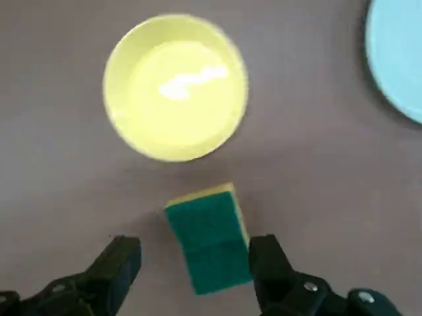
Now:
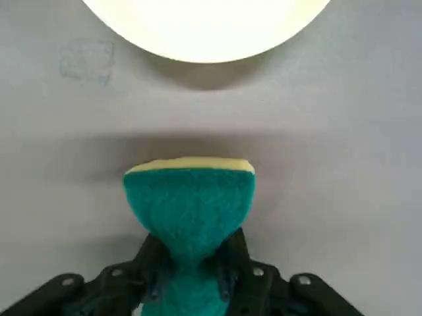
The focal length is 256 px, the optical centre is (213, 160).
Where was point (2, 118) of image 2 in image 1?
[97, 204]
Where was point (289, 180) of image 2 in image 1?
[260, 195]
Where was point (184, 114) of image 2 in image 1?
[191, 175]
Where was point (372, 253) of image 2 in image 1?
[326, 225]
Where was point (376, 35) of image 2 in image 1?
[282, 105]
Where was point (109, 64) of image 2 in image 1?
[145, 161]
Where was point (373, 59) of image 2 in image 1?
[285, 118]
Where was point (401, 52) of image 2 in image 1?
[299, 110]
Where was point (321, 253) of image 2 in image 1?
[295, 233]
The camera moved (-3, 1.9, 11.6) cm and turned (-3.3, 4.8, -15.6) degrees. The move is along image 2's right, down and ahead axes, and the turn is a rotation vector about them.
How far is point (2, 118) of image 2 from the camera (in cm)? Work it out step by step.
In image 1: (97, 204)
Lens distortion: small
With the camera's turn undone = (97, 204) rotated by (3.3, -4.8, 15.6) degrees = (65, 154)
Shift in x = 65 - 2 = 63 px
Pixels from centre = 65 - 213 = -148 px
Depth = (focal length × move right - pixels from centre × move ahead) / shift = (256 × (-3) - (-148) × 11.6) / 63 = (-768 - (-1716.8)) / 63 = 948.8 / 63 = 15.1 cm
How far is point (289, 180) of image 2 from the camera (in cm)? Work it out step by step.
In image 1: (260, 195)
Lens distortion: small
With the camera's turn undone = (260, 195) rotated by (3.3, -4.8, 15.6) degrees = (229, 188)
Shift in x = 229 - 289 = -60 px
Pixels from centre = 229 - 213 = 16 px
Depth = (focal length × move right - pixels from centre × move ahead) / shift = (256 × (-3) - 16 × 11.6) / (-60) = (-768 - 185.6) / (-60) = -953.6 / (-60) = 15.9 cm
